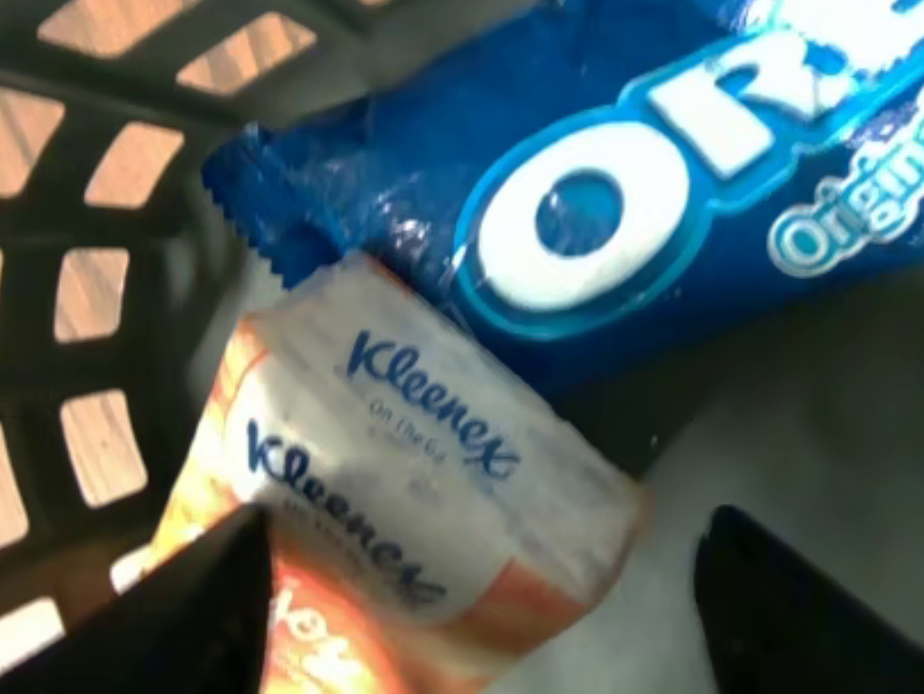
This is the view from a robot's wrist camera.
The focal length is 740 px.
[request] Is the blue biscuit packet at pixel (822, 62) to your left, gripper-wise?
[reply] Nope.
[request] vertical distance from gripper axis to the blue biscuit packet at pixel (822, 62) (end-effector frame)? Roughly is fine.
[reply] 6 cm up.
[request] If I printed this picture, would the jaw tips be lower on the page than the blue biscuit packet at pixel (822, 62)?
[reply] Yep.
